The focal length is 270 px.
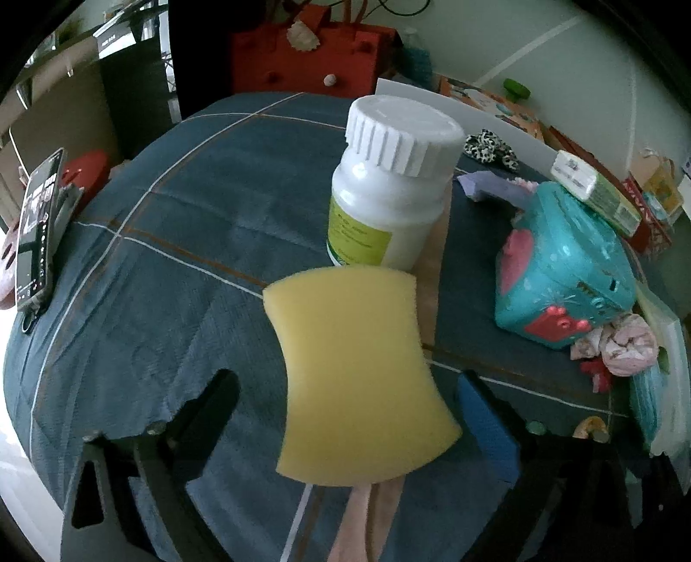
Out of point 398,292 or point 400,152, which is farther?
point 398,292

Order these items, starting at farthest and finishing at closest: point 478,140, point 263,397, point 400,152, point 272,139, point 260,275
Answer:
point 478,140 > point 272,139 > point 260,275 > point 263,397 > point 400,152

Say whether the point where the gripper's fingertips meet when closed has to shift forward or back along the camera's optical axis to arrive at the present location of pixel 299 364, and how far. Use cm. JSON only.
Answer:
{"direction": "back", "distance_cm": 2.9}

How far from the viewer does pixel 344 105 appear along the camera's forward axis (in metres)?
0.31

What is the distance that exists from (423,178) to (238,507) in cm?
17.0

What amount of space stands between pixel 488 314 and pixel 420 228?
3.44 inches

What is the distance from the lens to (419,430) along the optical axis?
0.306 feet

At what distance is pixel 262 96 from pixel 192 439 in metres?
0.45

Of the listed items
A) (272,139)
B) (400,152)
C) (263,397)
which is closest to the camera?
(400,152)

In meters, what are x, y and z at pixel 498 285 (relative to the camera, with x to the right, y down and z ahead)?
(0.110, -0.008, 0.166)

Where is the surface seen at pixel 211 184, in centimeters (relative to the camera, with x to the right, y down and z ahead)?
(-11.0, -9.4, 18.6)

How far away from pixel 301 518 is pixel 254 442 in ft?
0.15

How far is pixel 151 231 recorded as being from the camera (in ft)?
0.52

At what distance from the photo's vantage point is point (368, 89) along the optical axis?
0.35m

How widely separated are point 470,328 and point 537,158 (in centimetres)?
40.9

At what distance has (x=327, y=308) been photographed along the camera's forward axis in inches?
4.54

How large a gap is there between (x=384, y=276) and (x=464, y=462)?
0.11 m

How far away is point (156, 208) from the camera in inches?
6.60

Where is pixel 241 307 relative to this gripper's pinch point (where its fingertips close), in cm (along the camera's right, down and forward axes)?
(-5.9, -2.9, 1.4)

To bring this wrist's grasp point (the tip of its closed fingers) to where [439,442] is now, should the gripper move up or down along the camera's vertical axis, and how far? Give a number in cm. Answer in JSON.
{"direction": "down", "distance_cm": 2.4}

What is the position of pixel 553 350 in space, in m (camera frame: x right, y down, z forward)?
(0.156, 0.040, 0.151)

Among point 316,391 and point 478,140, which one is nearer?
point 316,391

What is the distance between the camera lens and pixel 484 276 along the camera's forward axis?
177mm

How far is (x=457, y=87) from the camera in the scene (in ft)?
1.26

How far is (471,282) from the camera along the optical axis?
0.17 m

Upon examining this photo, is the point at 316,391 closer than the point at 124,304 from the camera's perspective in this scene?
Yes

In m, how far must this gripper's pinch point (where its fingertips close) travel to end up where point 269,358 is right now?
0.04
